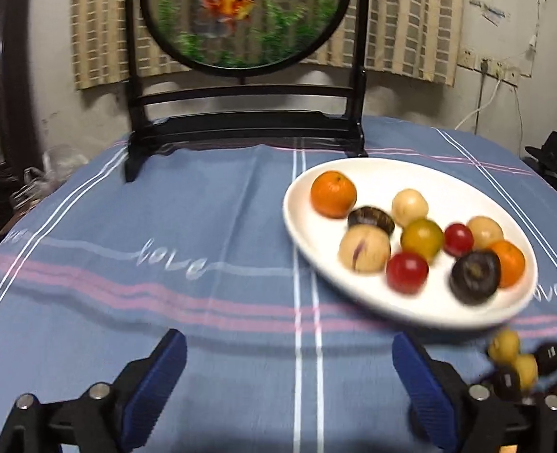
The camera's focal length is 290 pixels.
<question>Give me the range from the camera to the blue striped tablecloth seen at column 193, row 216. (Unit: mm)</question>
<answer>Roughly 298 millimeters.</answer>
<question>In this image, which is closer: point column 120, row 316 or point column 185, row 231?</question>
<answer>Point column 120, row 316.</answer>
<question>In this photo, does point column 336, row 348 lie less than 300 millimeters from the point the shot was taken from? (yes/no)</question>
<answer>Yes.</answer>
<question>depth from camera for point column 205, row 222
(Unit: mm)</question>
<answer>Roughly 289 millimeters.</answer>
